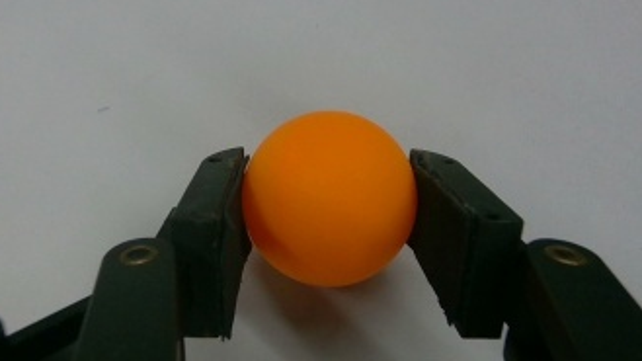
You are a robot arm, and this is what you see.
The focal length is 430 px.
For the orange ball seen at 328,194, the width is 3.4 cm.
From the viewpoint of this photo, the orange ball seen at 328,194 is 7.5 cm away.
